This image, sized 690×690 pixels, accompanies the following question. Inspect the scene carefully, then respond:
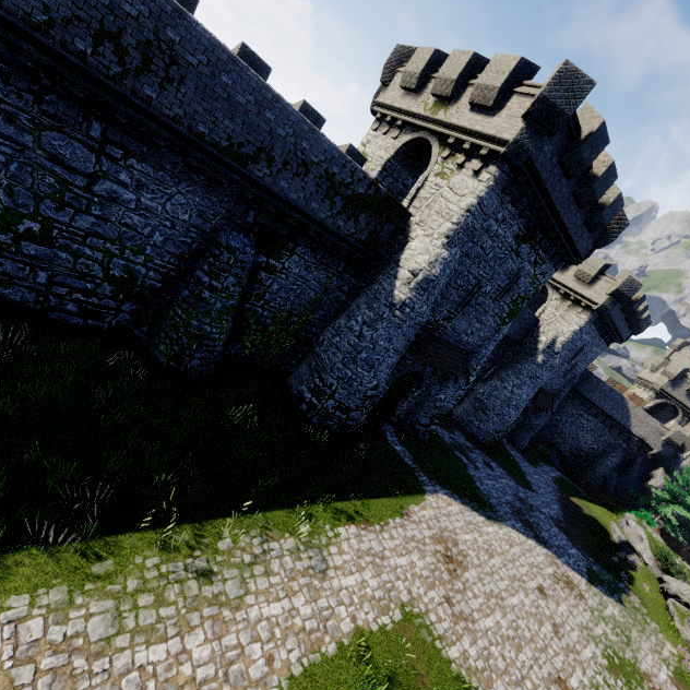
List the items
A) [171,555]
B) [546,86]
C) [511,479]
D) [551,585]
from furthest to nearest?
[511,479]
[551,585]
[546,86]
[171,555]

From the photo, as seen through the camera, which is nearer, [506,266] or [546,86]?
[546,86]

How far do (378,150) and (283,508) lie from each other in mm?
18051

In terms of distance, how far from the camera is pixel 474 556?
50.4 feet

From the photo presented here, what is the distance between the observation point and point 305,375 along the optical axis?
17782 mm

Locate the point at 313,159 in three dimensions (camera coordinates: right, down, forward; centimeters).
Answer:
(-112, -667, 1257)

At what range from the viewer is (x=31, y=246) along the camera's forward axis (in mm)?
10668

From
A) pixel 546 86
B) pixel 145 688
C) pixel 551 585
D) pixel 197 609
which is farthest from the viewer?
pixel 551 585

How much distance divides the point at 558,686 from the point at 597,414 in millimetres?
35745

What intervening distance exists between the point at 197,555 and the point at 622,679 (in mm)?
18691

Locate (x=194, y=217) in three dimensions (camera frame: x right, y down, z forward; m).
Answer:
(-5.32, -4.51, 12.36)

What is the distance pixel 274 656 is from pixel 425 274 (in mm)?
13136

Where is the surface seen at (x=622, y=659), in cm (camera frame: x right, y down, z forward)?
(1258, 1425, 1583)

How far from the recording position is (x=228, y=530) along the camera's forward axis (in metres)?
9.09

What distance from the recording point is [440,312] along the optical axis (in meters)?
17.5

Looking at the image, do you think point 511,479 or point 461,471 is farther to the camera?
point 511,479

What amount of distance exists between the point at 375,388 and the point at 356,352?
2257 mm

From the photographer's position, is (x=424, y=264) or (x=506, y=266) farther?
(x=506, y=266)

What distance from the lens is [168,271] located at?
13.1m

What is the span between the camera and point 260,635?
7.96m

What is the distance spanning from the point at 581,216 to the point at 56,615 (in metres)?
23.1

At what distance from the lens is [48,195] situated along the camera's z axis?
1014cm

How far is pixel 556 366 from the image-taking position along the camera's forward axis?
95.8 ft
